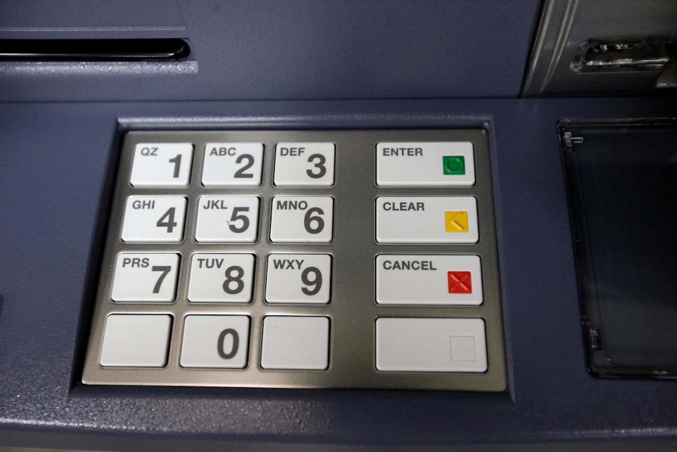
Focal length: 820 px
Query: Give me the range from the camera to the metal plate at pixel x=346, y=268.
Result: 24.8 centimeters
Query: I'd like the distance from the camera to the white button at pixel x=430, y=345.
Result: 24.0 centimeters
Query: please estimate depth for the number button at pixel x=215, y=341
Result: 24.2 centimeters
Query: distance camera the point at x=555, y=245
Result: 24.6 centimeters
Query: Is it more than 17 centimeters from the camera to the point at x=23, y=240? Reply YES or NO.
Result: YES
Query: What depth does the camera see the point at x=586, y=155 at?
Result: 26.0 centimeters
